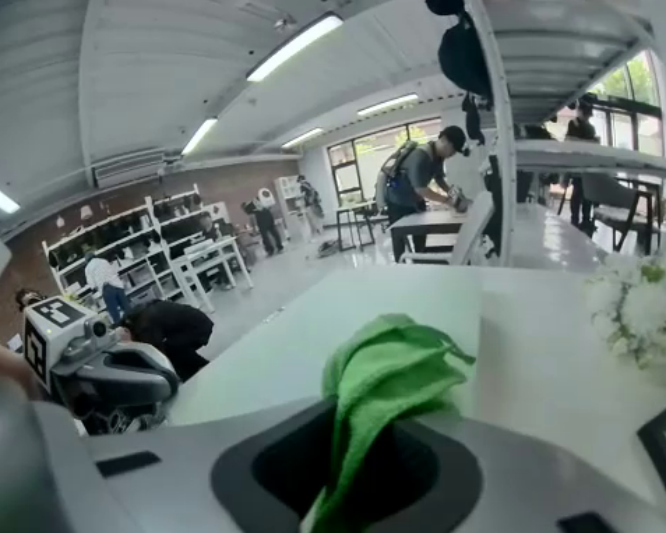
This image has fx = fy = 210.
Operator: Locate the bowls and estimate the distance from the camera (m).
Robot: I can't find the bowls in this picture.
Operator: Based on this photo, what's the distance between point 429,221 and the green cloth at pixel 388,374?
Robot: around 1.54 m
